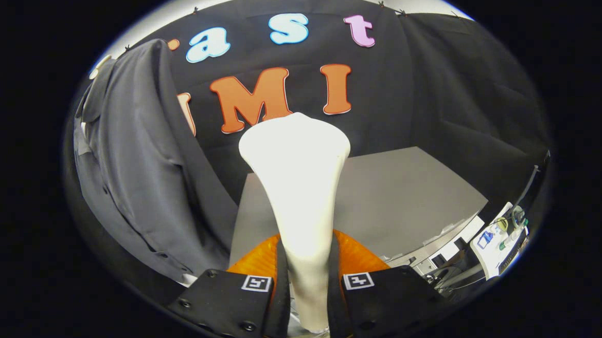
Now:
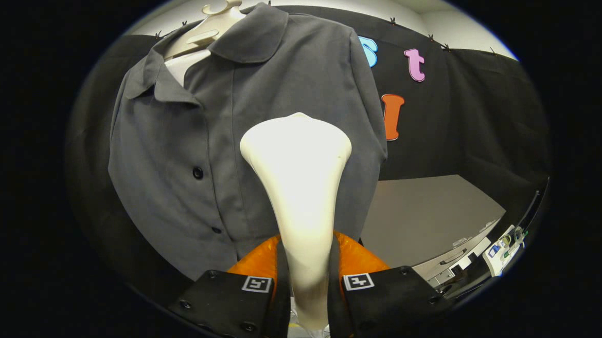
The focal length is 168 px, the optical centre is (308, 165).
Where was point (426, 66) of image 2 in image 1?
[375, 30]
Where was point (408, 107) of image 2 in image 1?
[357, 75]
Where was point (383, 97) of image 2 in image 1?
[321, 68]
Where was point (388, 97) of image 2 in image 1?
[329, 68]
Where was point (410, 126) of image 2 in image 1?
[365, 95]
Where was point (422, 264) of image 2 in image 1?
hidden
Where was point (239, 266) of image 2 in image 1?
on the gripper
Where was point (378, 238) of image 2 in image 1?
[249, 240]
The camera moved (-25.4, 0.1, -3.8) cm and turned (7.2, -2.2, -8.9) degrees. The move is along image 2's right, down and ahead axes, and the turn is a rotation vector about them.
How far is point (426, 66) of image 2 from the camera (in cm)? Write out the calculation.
In image 1: (375, 30)
Lens distortion: too large to triangulate
Depth by eye ≈ 75.9 cm
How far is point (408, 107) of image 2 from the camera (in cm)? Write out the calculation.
In image 1: (357, 75)
Lens distortion: too large to triangulate
Depth by eye ≈ 88.1 cm
